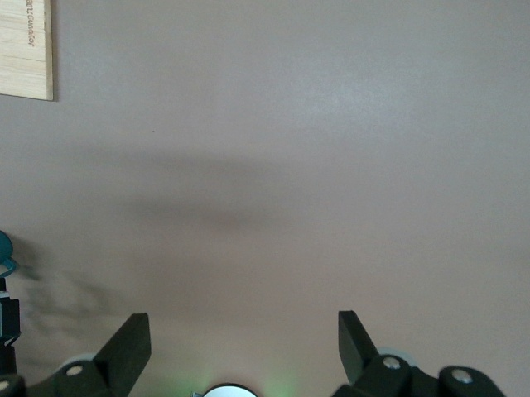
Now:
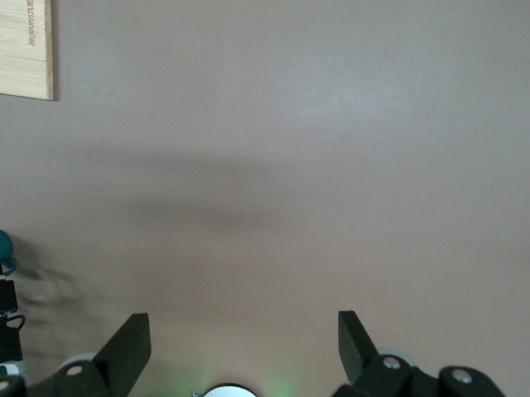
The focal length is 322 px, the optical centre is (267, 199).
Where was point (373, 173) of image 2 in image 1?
[373, 173]
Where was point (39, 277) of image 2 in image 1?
[39, 278]
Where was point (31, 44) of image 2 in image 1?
[31, 44]
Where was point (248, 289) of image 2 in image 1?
[247, 289]
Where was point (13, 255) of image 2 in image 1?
[13, 256]
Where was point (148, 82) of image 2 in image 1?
[148, 82]
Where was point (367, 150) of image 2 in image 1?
[366, 150]
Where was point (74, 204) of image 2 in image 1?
[73, 204]
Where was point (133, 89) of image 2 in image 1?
[133, 89]
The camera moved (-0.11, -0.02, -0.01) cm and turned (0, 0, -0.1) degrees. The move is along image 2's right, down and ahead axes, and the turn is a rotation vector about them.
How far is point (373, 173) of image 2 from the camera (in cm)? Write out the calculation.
In image 1: (373, 173)
Lens distortion: small
Corrected for the turn = (373, 173) rotated by (0, 0, 0.1) degrees = (373, 173)
Parallax in x = 373 - 373 = 0 px, too small to triangulate
Estimated depth: about 56.6 cm
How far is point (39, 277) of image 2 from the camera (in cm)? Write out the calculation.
In image 1: (39, 278)
Lens distortion: small
Corrected for the turn = (39, 278) rotated by (0, 0, 0.1) degrees = (39, 278)
Parallax in y = 278 - 277 = 1 px, too small to triangulate
Estimated depth: about 65.1 cm
